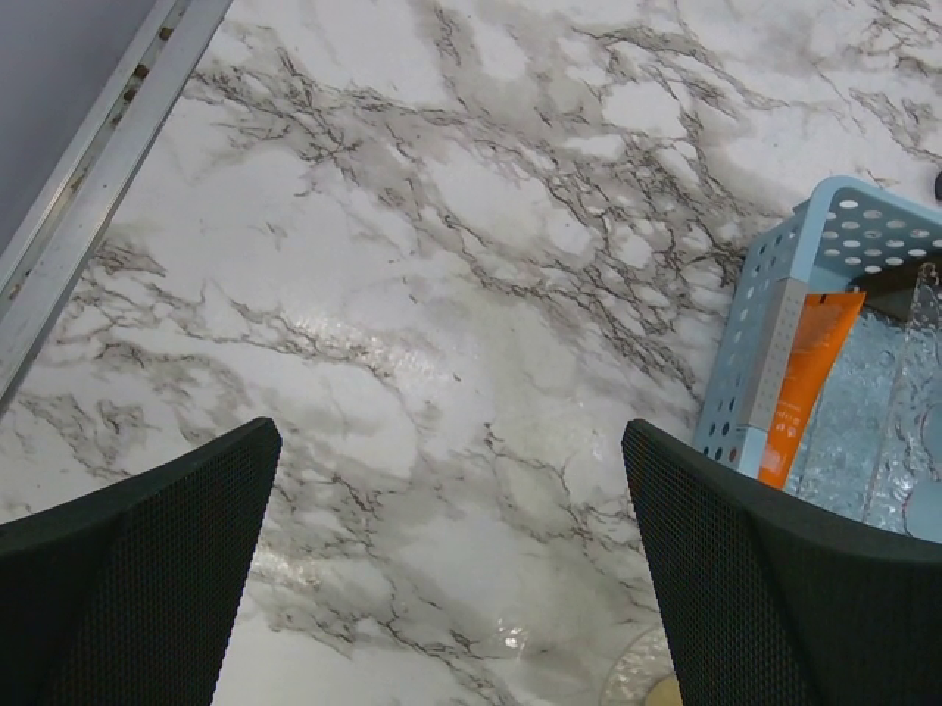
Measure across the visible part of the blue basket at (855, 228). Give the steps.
Physical size: about 16.7 cm
Edge pixels: (694, 434), (889, 194)
Size in the image = sqrt((889 - 694)^2 + (434 - 194)^2) = 309 px
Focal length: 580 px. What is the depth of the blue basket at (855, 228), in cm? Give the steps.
Depth = focal length * physical size / size in the image = 580 * 16.7 / 309 = 31.3 cm
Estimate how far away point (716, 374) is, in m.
0.357
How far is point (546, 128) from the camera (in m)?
0.371
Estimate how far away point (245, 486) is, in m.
0.130
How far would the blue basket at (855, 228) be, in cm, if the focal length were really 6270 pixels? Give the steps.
Depth = focal length * physical size / size in the image = 6270 * 16.7 / 309 = 338.9 cm
